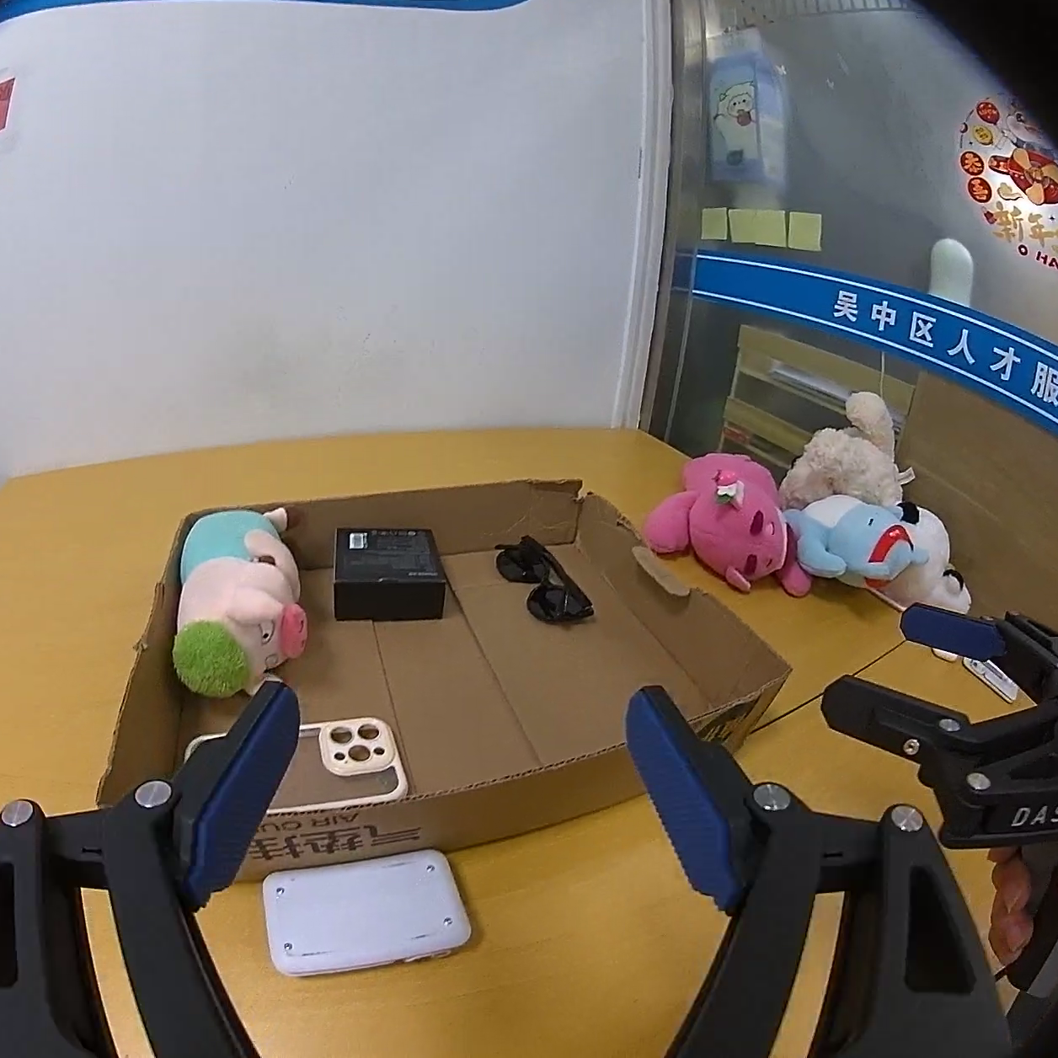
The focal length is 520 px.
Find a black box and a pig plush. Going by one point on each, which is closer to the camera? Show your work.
Black box: pixel (390, 573), depth ≈ 45.5 cm
Pig plush: pixel (240, 615), depth ≈ 32.5 cm
Comparison: 32.5 < 45.5
Answer: pig plush
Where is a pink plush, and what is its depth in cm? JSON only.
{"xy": [722, 515], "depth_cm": 53.9}
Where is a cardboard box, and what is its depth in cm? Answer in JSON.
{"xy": [502, 709], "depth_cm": 38.0}
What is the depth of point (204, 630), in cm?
31.8
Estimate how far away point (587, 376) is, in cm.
103.9
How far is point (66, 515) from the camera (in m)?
0.599
